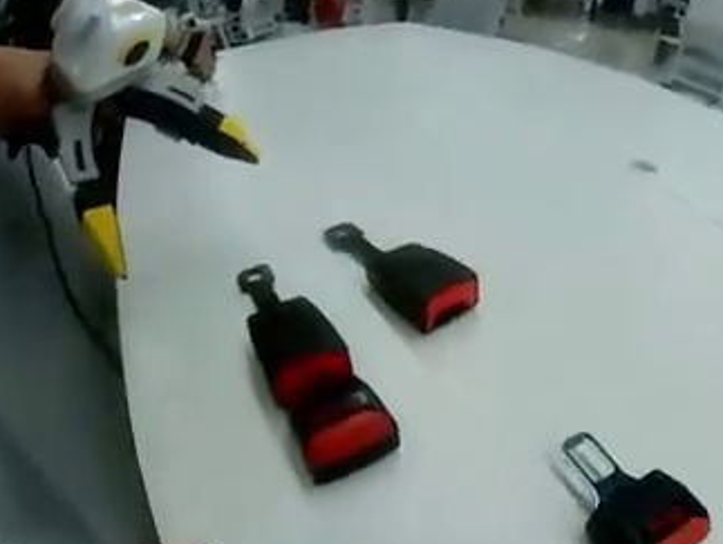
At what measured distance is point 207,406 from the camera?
29.3cm

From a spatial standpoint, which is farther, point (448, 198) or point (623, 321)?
point (448, 198)

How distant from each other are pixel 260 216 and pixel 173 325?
17.0 centimetres

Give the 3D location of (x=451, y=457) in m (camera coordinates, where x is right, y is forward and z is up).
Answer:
(0.048, 0.247, -0.103)

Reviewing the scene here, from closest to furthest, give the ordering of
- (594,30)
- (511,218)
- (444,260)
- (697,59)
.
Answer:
(444,260)
(511,218)
(697,59)
(594,30)

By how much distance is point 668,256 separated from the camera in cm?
41.4

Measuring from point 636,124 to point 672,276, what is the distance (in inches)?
19.58

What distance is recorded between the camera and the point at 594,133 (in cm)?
68.0

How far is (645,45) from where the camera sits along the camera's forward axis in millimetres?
3002

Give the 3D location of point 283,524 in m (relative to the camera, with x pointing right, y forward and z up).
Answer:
(-0.046, 0.220, -0.127)

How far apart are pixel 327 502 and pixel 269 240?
278 mm

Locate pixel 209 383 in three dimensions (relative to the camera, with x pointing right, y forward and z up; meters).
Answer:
(-0.107, 0.311, -0.071)

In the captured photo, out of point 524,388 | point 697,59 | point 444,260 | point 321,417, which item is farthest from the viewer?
point 697,59

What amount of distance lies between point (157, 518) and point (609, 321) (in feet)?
1.14

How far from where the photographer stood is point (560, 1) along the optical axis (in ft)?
11.35

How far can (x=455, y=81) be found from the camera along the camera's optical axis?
0.91 metres

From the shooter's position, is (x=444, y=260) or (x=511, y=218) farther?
(x=511, y=218)

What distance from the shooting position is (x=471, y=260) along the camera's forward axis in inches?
15.95

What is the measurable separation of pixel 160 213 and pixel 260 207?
0.13m

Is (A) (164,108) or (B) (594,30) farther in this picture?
(B) (594,30)

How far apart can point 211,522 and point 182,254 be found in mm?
291

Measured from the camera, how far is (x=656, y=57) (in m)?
2.94

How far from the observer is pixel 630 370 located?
291 mm
